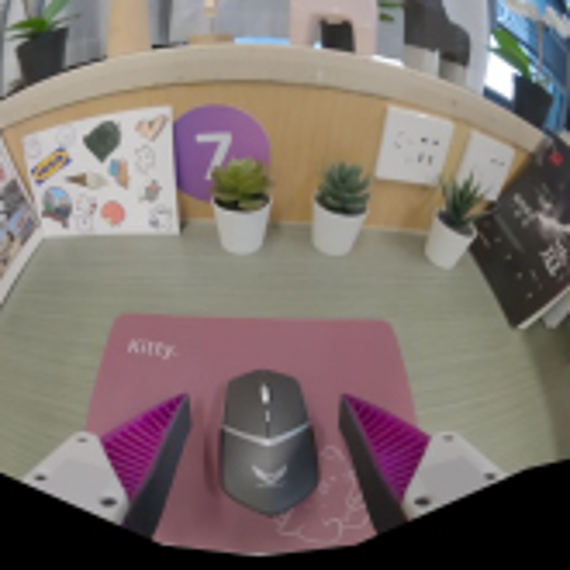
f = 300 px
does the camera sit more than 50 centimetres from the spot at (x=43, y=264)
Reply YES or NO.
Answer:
NO
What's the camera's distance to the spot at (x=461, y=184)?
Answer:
around 32.6 centimetres
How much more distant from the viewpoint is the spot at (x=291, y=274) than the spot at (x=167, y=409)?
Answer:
around 17.9 centimetres
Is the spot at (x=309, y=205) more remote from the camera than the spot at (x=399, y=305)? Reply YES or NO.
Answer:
YES
